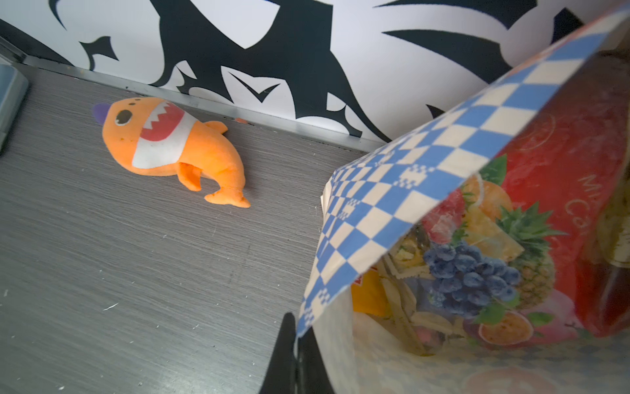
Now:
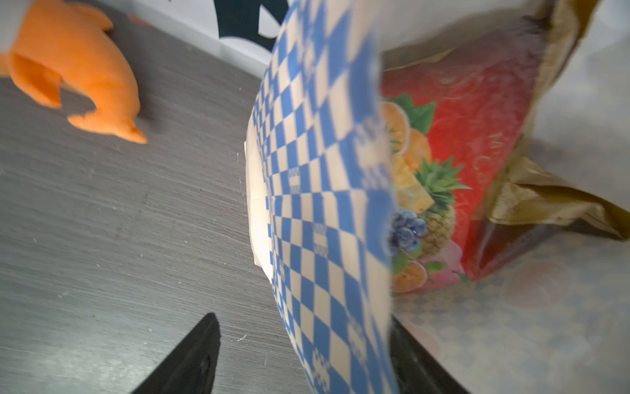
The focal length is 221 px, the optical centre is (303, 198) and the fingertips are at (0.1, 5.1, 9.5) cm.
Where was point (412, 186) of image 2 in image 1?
[496, 234]
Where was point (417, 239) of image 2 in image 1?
[512, 288]
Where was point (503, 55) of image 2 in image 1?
[581, 99]
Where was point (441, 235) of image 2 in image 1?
[541, 284]
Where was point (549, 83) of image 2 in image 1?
out of view
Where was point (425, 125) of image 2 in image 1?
[499, 176]
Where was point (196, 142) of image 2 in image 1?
[283, 201]
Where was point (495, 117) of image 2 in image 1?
[583, 160]
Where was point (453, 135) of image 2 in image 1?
[533, 182]
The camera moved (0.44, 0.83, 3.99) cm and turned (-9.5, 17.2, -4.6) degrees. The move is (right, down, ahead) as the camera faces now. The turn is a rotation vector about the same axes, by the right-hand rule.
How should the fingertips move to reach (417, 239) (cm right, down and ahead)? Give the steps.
Match in image 1: (512, 288)
Lens distortion: small, but non-square pixels can throw off triangulation
Depth by eye ≈ 15.1 cm
Right of the camera ≈ 7.8 cm
Down from the camera ≈ 2.6 cm
Offset = (right, down, depth) - fingertips = (7.8, 2.6, 15.1) - (0.1, 5.1, 9.5) = (7.7, -2.5, 5.6) cm
If I closed now, would that point be between the fingertips? no
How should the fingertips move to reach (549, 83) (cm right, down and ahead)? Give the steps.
Match in image 1: out of view, so can't triangulate
Depth by eye ≈ 14.7 cm
Right of the camera ≈ 16.4 cm
Down from the camera ≈ -7.1 cm
Offset = (right, down, depth) - fingertips = (16.4, -7.1, 14.7) - (0.1, 5.1, 9.5) = (16.3, -12.2, 5.2) cm
If I closed now, would that point be between the fingertips? no
